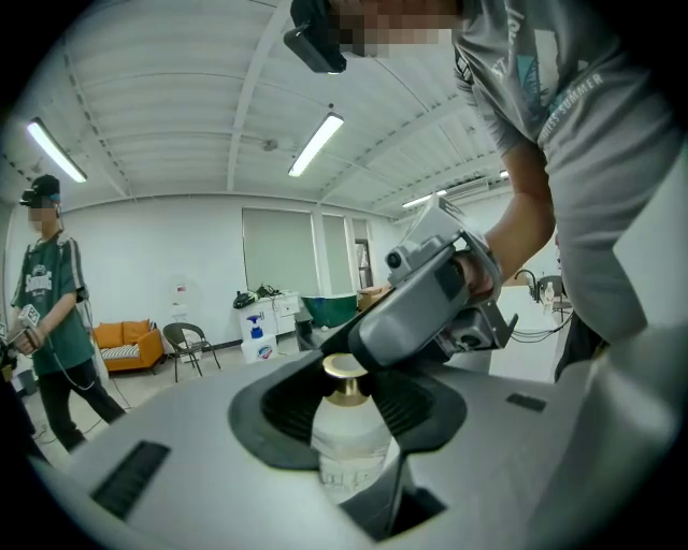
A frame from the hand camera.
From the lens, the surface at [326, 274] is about 371 centimeters away.
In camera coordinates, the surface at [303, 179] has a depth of 306 centimeters.
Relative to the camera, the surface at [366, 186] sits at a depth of 371 centimeters.
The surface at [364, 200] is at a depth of 438 centimeters.
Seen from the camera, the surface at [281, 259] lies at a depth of 311 centimeters.
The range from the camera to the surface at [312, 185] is 326 centimeters.
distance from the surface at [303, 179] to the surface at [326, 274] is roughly 214 centimeters
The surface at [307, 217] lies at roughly 357 centimeters from the camera.
